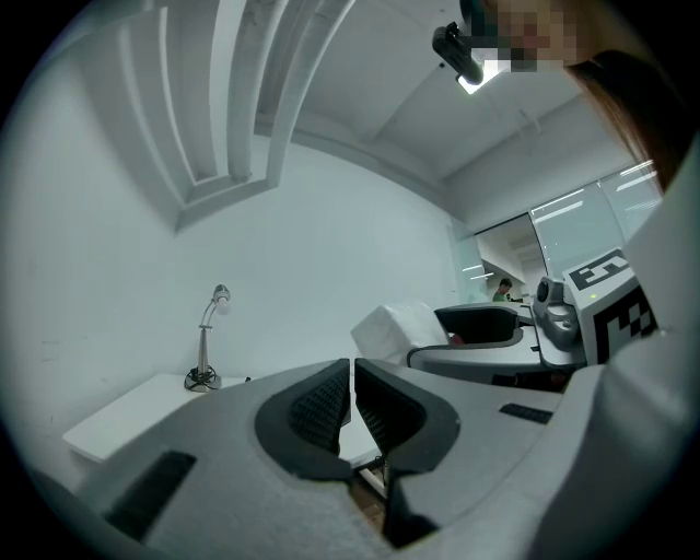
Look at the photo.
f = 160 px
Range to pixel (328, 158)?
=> 4.0ft.
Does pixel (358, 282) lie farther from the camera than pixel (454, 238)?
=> Nope.
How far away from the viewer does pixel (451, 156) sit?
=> 7.0ft.
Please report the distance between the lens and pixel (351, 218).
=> 3.8ft.
